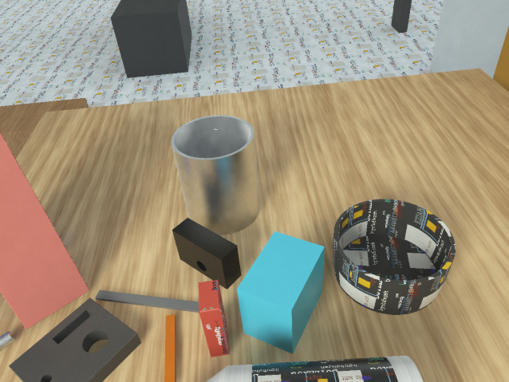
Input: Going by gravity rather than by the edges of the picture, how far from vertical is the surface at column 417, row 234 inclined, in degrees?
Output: 5°
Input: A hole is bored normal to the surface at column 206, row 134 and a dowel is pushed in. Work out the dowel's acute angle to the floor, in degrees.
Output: 0°
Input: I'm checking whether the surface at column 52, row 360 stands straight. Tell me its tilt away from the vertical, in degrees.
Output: 90°
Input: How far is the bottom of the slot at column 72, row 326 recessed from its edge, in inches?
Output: 0.4 in
